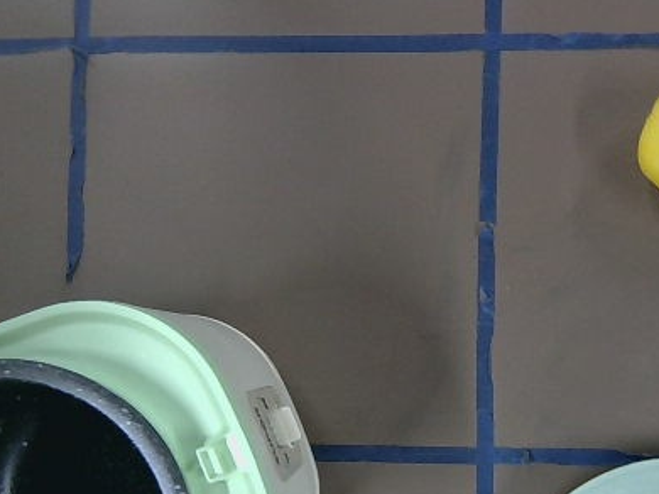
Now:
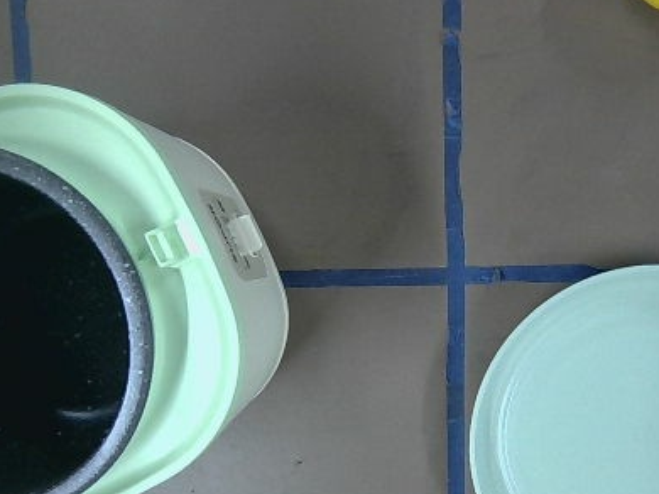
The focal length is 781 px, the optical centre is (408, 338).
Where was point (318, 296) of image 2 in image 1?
[348, 471]
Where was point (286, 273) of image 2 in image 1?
[317, 448]
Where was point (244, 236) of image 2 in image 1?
[283, 426]
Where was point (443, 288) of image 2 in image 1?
[472, 467]
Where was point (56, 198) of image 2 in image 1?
[115, 419]
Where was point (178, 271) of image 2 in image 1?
[224, 483]
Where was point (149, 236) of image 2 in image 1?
[200, 452]
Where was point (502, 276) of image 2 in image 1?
[531, 458]
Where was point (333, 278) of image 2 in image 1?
[364, 453]
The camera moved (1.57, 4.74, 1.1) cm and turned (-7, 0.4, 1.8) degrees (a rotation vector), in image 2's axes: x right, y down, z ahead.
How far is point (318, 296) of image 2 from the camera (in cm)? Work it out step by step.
Match in image 1: (348, 471)
Lens distortion: small
With the camera's turn undone = (348, 471) rotated by (7, -0.4, -1.8) degrees = (346, 376)
Shift in y = 376 - 296 = 80 px
Pixels from centre = 376 - 338 = 38 px
Depth = (focal length * move down - pixels from centre * move ahead) / shift = (781 * 4.74 - 38 * 1.1) / 80 = (3701.94 - 41.8) / 80 = 3660.14 / 80 = 45.8 cm
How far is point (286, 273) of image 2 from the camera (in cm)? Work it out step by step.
Match in image 1: (317, 448)
Lens distortion: small
With the camera's turn undone = (317, 448) rotated by (7, -0.4, -1.8) degrees = (314, 355)
Shift in y = 355 - 273 = 82 px
Pixels from centre = 355 - 338 = 17 px
Depth = (focal length * move down - pixels from centre * move ahead) / shift = (781 * 4.74 - 17 * 1.1) / 82 = (3701.94 - 18.7) / 82 = 3683.24 / 82 = 44.9 cm
